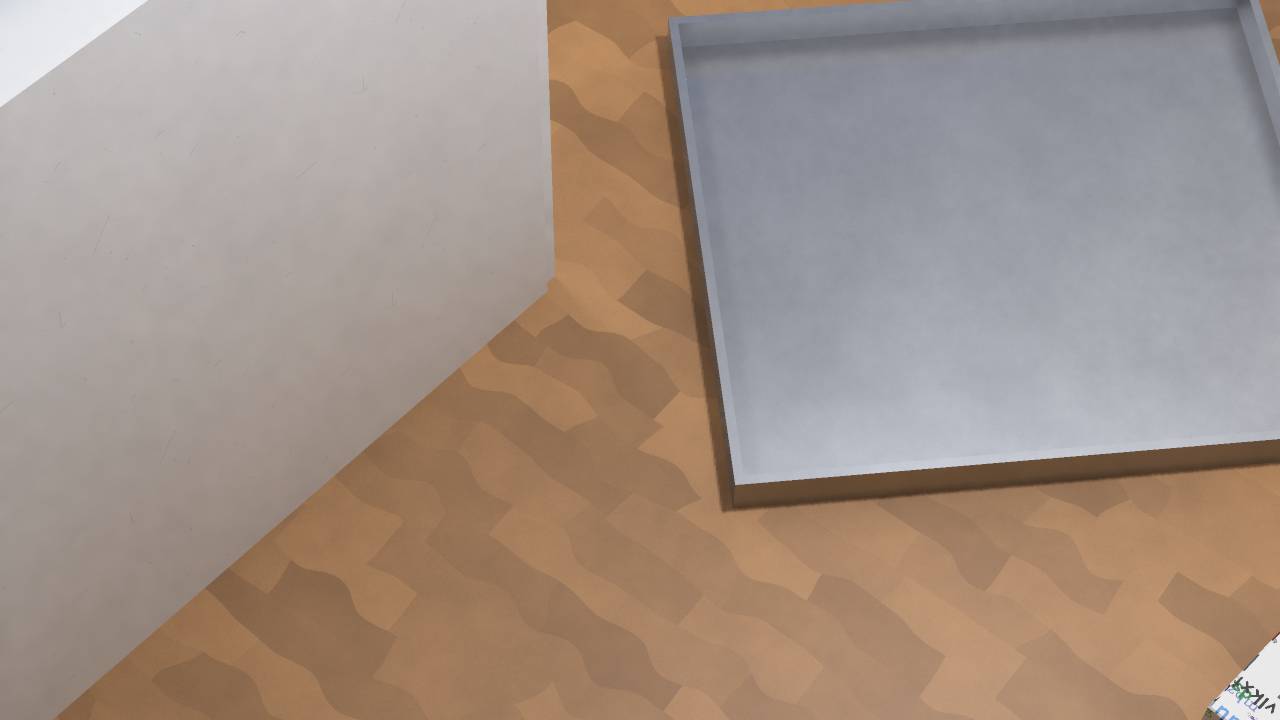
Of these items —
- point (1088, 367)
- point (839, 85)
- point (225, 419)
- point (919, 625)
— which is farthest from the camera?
point (839, 85)

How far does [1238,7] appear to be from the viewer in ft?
3.957

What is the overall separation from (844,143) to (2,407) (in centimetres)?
48.3

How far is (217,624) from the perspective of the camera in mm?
1018

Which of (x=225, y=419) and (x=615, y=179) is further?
(x=615, y=179)

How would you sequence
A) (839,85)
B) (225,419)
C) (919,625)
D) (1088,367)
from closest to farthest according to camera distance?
(225,419) < (919,625) < (1088,367) < (839,85)

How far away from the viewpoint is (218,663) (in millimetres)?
1008

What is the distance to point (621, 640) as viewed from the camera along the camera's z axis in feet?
3.335

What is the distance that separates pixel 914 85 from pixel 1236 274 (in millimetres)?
186

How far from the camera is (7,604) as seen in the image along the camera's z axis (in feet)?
2.977

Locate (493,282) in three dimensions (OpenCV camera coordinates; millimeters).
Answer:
(-66, -35, 1063)

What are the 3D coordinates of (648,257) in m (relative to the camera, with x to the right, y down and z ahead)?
(0.004, -0.049, 1.125)

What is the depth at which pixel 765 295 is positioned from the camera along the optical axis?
1.110 metres

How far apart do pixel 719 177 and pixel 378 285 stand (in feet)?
0.754

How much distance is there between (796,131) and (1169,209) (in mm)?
186

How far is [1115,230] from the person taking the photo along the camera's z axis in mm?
1133

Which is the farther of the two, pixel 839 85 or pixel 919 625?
pixel 839 85

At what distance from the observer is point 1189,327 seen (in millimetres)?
1103

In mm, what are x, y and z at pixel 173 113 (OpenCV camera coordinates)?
(-158, -84, 795)

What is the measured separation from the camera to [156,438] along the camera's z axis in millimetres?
918

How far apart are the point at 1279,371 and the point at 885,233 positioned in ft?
0.640

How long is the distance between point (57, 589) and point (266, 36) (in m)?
0.257
